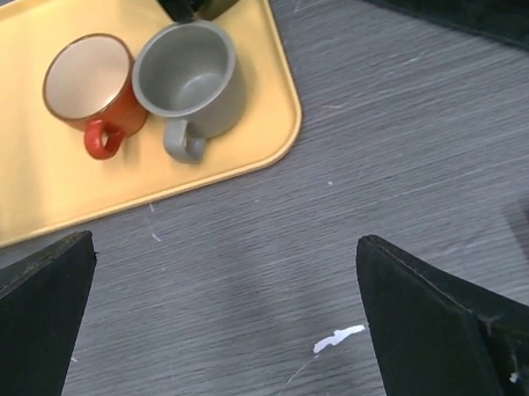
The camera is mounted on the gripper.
- Would turning the camera left swing it away from or toward the orange cup?
- Toward
- If the camera swivels sideways, in which direction, right or left, does the orange cup get centred before it is lost?
- Left
